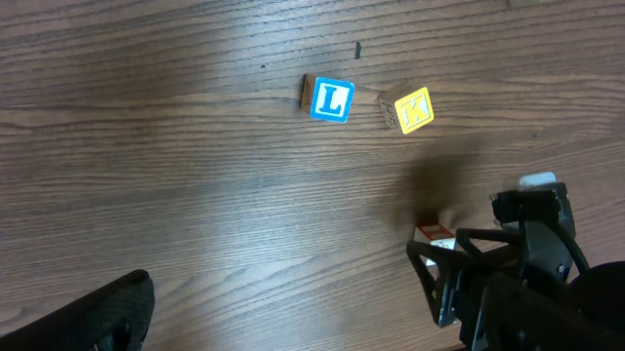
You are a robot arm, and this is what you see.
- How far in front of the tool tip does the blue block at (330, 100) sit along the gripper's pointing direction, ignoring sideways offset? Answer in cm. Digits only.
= 16.5
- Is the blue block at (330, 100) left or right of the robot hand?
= right
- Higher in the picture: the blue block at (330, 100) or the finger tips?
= the blue block at (330, 100)
